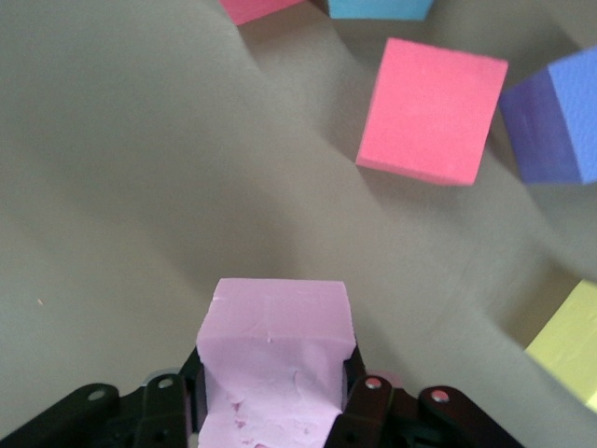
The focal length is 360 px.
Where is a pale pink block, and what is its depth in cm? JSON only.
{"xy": [276, 338], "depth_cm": 12.6}
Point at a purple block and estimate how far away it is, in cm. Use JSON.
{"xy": [548, 111], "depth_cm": 18.7}
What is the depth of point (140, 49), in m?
0.254
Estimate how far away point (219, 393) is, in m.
0.129
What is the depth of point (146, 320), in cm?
27.9
